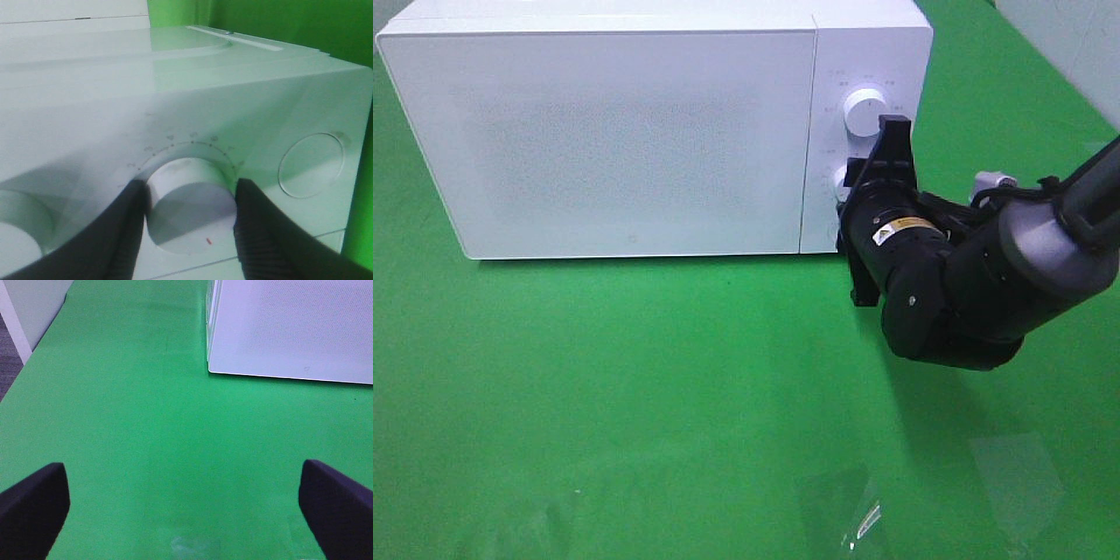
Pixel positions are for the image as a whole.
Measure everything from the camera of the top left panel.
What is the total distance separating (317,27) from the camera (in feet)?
0.580

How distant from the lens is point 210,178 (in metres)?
0.108

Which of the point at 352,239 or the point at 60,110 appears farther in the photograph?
the point at 352,239

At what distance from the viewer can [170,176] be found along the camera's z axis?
0.358 feet

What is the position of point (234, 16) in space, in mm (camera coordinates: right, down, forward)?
(46, -110, 284)

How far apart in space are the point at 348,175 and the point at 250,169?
0.050 meters

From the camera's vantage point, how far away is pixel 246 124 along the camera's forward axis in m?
0.117

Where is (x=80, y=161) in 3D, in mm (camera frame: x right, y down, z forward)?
(-40, 12, 109)

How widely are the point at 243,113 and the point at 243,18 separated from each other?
0.597 ft

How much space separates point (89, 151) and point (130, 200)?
2.5 centimetres

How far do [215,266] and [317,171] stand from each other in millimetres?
69

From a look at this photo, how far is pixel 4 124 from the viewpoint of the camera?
9.8 cm

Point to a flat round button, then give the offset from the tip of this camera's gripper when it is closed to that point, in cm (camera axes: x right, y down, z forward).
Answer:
(311, 166), offset (5.6, -1.5, 1.2)

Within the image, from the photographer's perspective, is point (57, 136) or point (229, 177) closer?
point (57, 136)

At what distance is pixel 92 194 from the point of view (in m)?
0.115

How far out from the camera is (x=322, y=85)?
0.388 feet

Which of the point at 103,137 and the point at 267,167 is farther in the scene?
the point at 267,167

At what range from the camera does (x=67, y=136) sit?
104 mm
